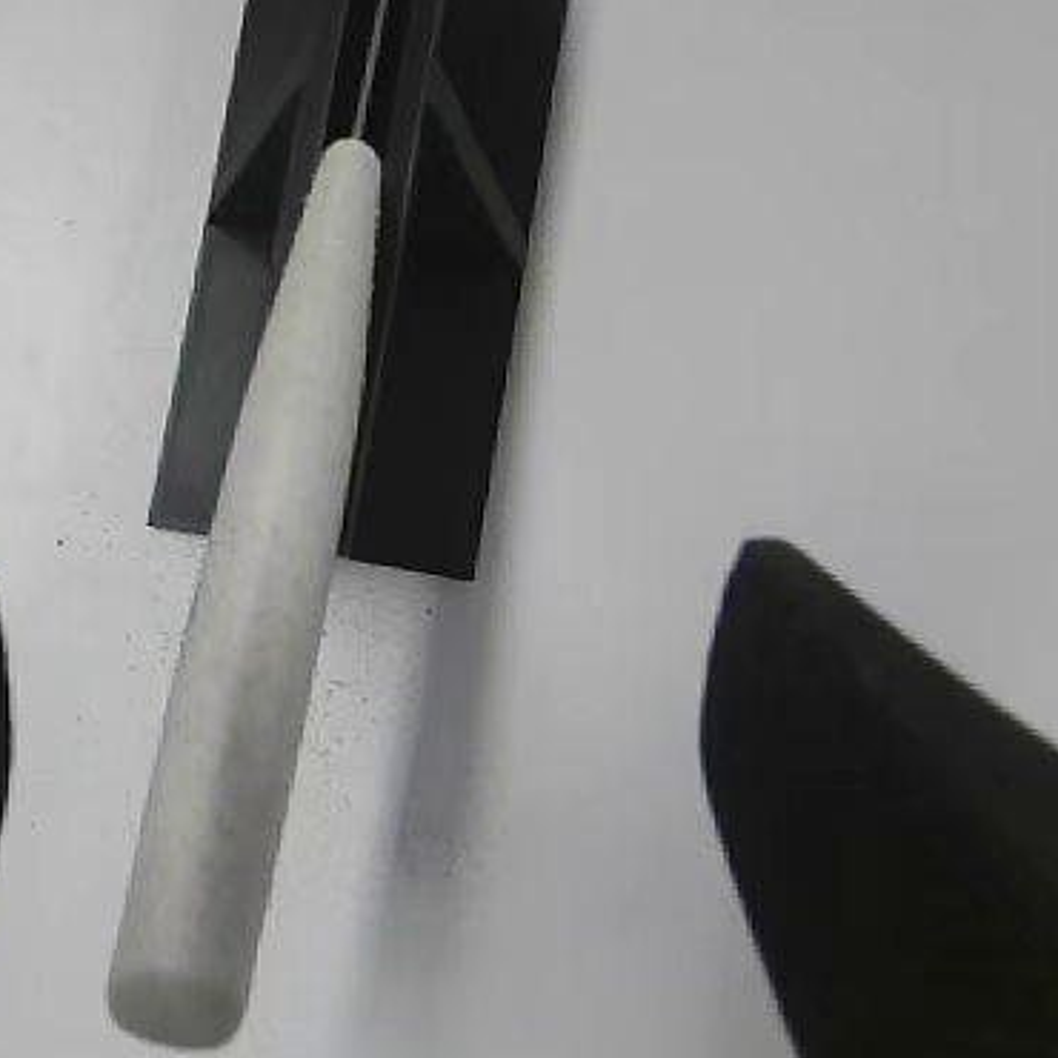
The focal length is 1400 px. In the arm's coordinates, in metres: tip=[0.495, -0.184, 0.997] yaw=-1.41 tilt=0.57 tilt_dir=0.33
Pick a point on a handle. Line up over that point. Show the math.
Handle: pixel (264, 596)
Spot straight below the gripper: (446, 594)
Error right in the picture: about -0.020 m
Error up in the picture: about 0.004 m
Picture right, in the arm's axes = (cos(yaw), sin(yaw)) = (cos(-1.41), sin(-1.41)) = (0.160, -0.987)
Picture up, in the arm's axes = (-sin(yaw), cos(yaw)) = (0.987, 0.160)
Move = error right * picture right + error up * picture up = -0.020 * (0.160, -0.987) + 0.004 * (0.987, 0.160) = (0.001, 0.020) m
Goal = tip + move = (0.495, -0.184) + (0.001, 0.020) = (0.496, -0.164) m
Distance to move = sqrt(0.001^2 + 0.020^2) = 0.02002 m
Lined up before the move (within 0.02 m)? 0.02002 >= 0.02, so no
